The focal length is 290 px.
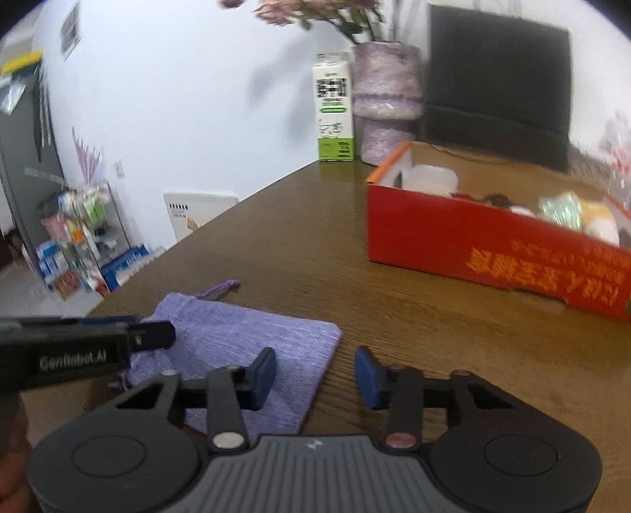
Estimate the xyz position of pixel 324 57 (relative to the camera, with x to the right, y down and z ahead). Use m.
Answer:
(0.016, -0.449, 0.450)

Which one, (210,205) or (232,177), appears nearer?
(232,177)

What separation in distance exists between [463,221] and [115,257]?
1671mm

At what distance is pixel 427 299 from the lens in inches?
8.34

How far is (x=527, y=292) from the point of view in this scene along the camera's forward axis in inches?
8.06

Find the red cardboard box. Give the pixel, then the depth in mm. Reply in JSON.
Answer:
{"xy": [473, 244], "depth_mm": 201}

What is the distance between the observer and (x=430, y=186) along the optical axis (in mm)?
322

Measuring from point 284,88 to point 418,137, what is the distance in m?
0.37

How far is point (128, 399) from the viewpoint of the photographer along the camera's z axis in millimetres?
67

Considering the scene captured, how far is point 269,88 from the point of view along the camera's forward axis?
0.62 meters

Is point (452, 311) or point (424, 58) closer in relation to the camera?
point (452, 311)

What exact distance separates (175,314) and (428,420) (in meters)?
0.18

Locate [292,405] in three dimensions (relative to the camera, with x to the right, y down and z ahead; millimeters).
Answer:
(-13, 64, 146)

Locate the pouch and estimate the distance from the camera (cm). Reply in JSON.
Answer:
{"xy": [244, 331], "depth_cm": 18.8}

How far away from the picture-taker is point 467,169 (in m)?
0.35

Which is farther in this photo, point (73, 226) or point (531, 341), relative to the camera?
point (73, 226)

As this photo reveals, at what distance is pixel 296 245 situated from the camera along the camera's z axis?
0.952 ft

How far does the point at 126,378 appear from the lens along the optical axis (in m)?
0.16

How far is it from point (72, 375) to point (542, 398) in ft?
0.82
